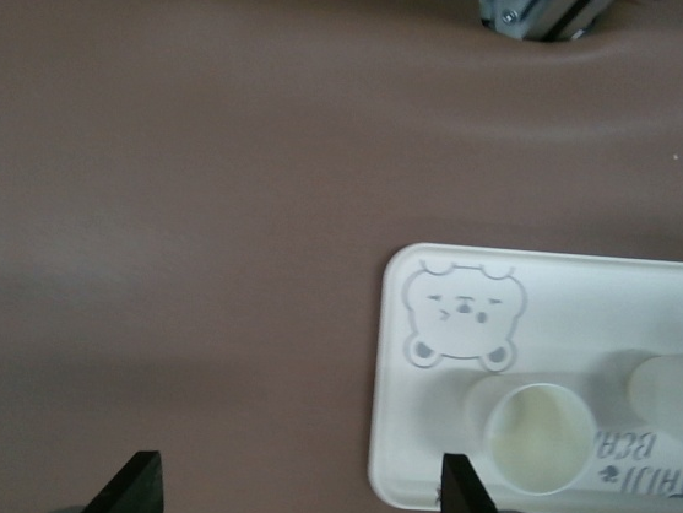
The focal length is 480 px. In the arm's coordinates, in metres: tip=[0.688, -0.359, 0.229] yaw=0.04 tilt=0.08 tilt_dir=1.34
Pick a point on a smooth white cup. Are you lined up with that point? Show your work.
Smooth white cup: pixel (536, 425)
Going straight down, the gripper lands at: (313, 371)
Gap right in the image ≈ 0.187 m
Gap up in the image ≈ -0.050 m
Image right, in the arm's axes = (cos(yaw), sin(yaw)) = (cos(0.04), sin(0.04)) = (0.999, 0.040)
Image up, in the arm's axes = (-sin(yaw), cos(yaw)) = (-0.040, 0.999)
Move = gap right · image right + gap up · image up = 0.187 · (0.999, 0.040) + (-0.050) · (-0.040, 0.999) = (0.189, -0.042) m
New position = tip + move = (0.688, -0.359) + (0.189, -0.042) = (0.877, -0.401) m
Length of the move = √(0.189² + (-0.042)²) = 0.194 m
Lined up (within 0.02 m)? 0.194 ≥ 0.02, so no
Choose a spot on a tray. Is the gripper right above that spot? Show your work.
Tray: pixel (576, 320)
Going straight down, the gripper lands at: (313, 371)
Gap right in the image ≈ 0.223 m
Gap up in the image ≈ 0.037 m
Image right, in the arm's axes = (cos(yaw), sin(yaw)) = (cos(0.04), sin(0.04)) = (0.999, 0.040)
Image up, in the arm's axes = (-sin(yaw), cos(yaw)) = (-0.040, 0.999)
Move = gap right · image right + gap up · image up = 0.223 · (0.999, 0.040) + 0.037 · (-0.040, 0.999) = (0.221, 0.046) m
New position = tip + move = (0.688, -0.359) + (0.221, 0.046) = (0.909, -0.313) m
Length of the move = √(0.221² + 0.046²) = 0.226 m
Lined up (within 0.02 m)? 0.226 ≥ 0.02, so no
